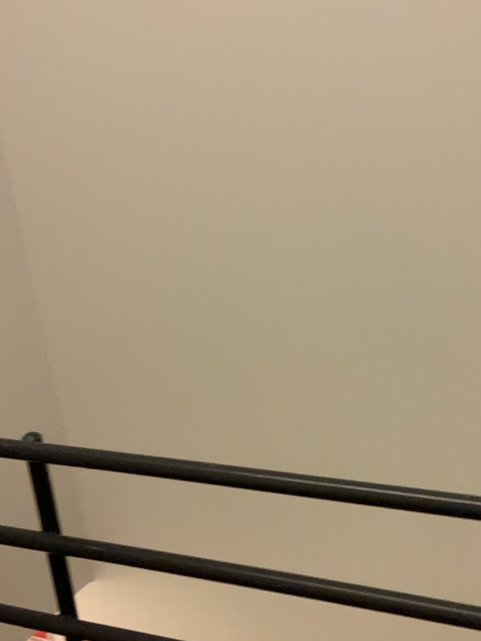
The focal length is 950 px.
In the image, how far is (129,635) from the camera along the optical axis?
1.63m

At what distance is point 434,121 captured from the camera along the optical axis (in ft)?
7.79

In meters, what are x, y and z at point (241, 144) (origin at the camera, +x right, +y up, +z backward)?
(0.00, 0.49, -2.65)

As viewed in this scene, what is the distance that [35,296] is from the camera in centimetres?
315

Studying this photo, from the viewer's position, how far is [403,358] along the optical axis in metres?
2.64

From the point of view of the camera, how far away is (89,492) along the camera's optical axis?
289 cm

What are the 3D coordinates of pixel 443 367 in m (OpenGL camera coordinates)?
(0.56, -0.13, -2.58)

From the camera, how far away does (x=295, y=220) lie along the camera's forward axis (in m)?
2.65

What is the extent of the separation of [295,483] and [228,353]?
156 cm

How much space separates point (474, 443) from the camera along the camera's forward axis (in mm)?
2611

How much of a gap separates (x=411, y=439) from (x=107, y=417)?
108 centimetres

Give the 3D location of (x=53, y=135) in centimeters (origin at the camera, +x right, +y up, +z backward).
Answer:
(-56, 56, -293)

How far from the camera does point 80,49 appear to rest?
2.79 meters

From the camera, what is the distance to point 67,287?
3114 millimetres
